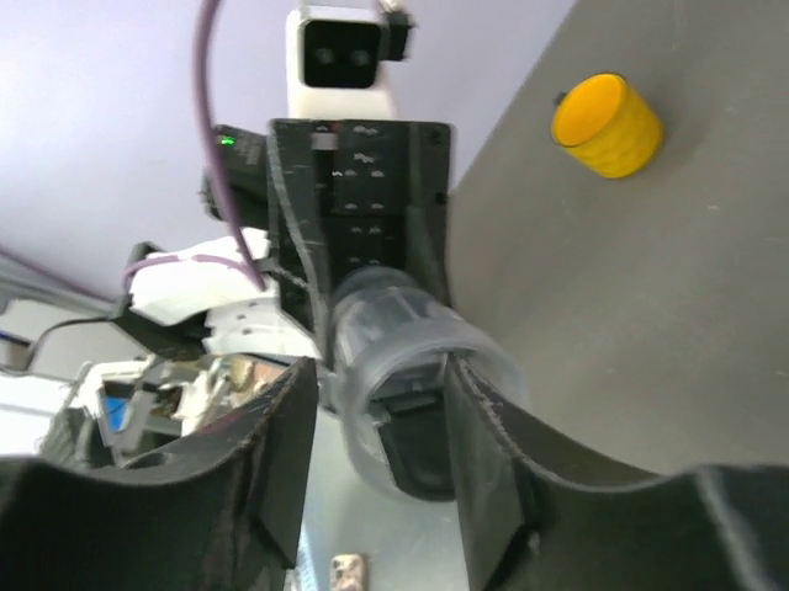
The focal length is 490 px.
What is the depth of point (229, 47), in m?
0.649
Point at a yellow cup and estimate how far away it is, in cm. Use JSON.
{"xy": [607, 126], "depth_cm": 49.2}
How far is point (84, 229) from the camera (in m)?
0.719
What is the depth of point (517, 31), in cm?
75.7
